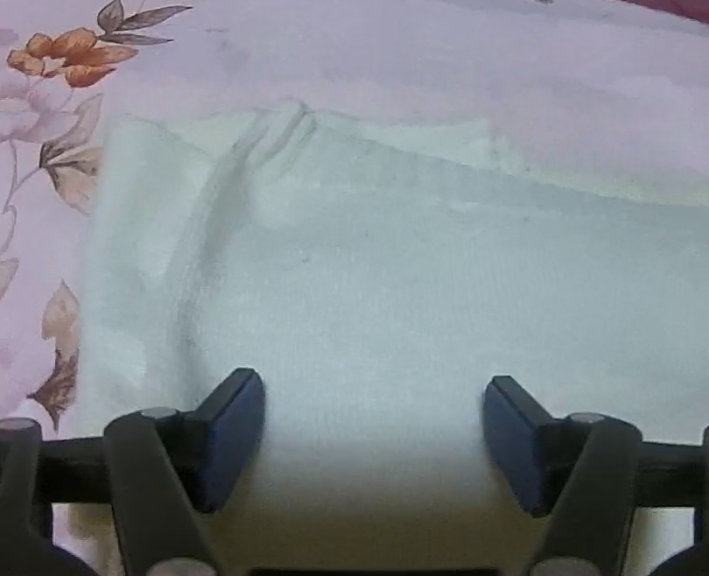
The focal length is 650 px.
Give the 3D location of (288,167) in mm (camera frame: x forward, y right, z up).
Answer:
(232, -24, 43)

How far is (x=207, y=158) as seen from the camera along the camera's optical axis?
227mm

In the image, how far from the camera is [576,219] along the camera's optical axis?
0.781 ft

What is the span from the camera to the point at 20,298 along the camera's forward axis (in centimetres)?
17.9

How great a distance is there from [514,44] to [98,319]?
264 mm

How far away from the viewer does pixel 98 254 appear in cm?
19.1

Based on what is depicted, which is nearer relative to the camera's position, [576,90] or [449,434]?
[449,434]

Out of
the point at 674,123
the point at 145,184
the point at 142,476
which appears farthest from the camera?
the point at 674,123

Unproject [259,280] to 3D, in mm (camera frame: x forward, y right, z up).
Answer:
(194, -28, 2)

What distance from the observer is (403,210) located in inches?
8.92

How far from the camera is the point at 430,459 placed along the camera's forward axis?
0.532 ft

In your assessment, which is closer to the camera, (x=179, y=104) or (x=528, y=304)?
(x=528, y=304)

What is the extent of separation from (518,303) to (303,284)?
0.224 ft

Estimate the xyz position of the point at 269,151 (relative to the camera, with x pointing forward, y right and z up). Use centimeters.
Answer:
(23.5, -3.2, 5.0)

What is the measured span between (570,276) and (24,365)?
17.6cm

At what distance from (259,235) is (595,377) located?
0.114m

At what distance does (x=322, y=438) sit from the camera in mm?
162

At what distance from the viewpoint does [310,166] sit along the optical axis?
235mm

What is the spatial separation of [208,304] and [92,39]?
0.170m

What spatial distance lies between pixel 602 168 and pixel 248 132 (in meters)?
0.152

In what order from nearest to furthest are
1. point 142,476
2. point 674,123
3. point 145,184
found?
point 142,476 → point 145,184 → point 674,123

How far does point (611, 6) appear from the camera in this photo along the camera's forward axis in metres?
0.427

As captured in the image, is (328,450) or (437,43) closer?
(328,450)
